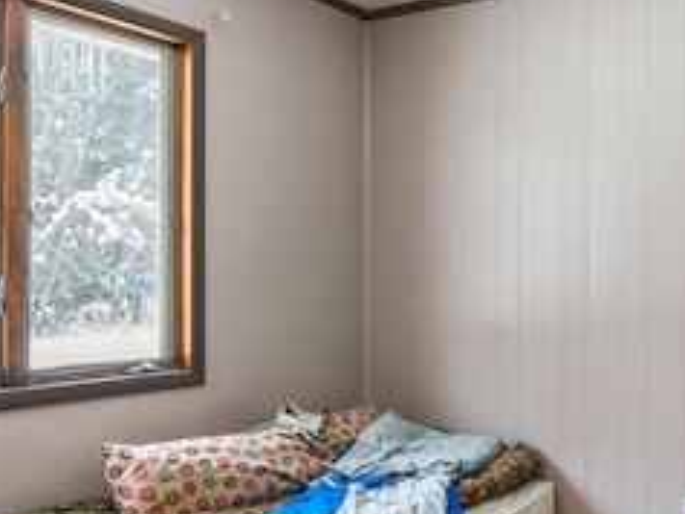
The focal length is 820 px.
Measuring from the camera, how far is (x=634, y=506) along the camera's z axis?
3.05 meters

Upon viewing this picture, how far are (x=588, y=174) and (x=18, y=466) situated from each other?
221cm

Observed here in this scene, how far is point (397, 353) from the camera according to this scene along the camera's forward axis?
384 cm

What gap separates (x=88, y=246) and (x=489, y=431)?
5.62ft

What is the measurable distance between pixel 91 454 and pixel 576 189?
1996 millimetres

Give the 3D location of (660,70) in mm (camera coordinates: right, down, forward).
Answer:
(1230, -726, 3027)

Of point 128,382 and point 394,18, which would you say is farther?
point 394,18

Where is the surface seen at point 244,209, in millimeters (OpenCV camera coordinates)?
(-347, -182, 3440)

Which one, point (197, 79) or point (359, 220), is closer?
point (197, 79)

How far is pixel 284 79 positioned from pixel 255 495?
5.65 feet

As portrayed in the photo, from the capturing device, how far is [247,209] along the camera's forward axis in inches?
136

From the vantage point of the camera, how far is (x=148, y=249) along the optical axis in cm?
321

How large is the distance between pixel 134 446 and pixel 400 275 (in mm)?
1436

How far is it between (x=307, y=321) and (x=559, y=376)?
1.11 meters

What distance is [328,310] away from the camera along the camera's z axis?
3.77m

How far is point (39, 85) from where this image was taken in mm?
2920

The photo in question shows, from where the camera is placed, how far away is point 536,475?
3285 mm

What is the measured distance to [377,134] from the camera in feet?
13.0

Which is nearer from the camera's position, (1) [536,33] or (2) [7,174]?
(2) [7,174]

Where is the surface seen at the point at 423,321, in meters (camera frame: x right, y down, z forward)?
(0.39, 0.30, 3.76)

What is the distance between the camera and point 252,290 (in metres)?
3.46
